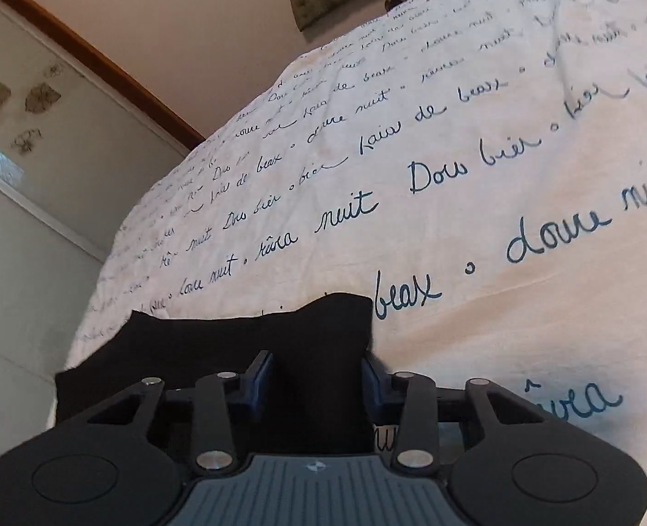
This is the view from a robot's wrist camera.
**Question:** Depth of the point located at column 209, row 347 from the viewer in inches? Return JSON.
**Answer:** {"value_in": 7.3}

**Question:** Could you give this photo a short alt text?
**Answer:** A robot gripper reaches toward black fabric lying on a bed sheet printed with script.

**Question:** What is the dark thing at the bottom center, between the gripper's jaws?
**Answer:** A piece of black cloth

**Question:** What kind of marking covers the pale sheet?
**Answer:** Blue cursive handwriting-style words

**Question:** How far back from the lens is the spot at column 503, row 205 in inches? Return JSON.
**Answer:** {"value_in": 5.5}

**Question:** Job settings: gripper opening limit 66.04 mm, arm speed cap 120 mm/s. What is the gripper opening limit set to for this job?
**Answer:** 66.04 mm

